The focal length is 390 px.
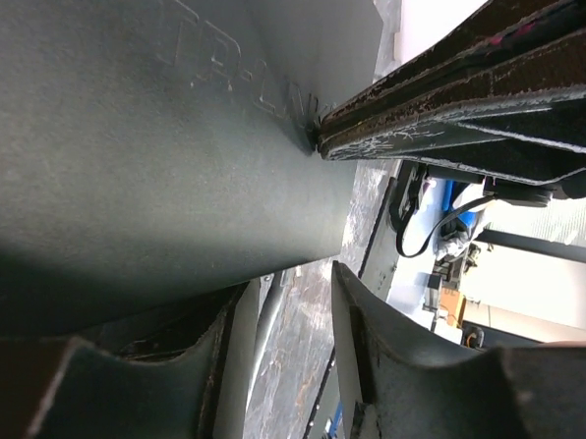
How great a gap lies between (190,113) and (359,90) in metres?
0.100

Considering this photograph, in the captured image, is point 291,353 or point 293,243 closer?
point 293,243

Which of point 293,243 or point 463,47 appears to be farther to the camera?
point 293,243

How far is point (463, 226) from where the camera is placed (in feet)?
2.586

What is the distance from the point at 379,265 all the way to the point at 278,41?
0.286 m

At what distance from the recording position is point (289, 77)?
0.104 metres

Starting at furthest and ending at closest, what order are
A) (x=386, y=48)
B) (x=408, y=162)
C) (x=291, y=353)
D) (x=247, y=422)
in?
(x=408, y=162) → (x=386, y=48) → (x=291, y=353) → (x=247, y=422)

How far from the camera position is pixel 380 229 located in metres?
0.337

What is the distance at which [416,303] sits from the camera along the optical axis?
28.01 inches

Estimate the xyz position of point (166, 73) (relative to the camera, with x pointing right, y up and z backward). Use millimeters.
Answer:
(-22, 25, -66)

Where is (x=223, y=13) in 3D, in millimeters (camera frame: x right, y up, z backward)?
(-14, 41, -76)

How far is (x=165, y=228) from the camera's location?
7.0 cm

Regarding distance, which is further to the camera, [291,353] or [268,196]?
[291,353]

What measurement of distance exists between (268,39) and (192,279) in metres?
0.059

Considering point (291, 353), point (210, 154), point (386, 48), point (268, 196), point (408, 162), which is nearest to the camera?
point (210, 154)

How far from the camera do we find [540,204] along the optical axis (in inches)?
13.27

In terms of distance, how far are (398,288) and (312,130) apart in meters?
0.396

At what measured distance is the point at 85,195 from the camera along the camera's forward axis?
0.056m

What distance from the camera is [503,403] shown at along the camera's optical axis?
0.102 feet

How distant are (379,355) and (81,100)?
2.41 inches

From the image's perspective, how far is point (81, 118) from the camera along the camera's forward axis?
5.4cm

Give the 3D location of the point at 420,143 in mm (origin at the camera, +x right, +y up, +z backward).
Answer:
(38, 22, -114)

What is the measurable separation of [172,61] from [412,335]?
7.0cm
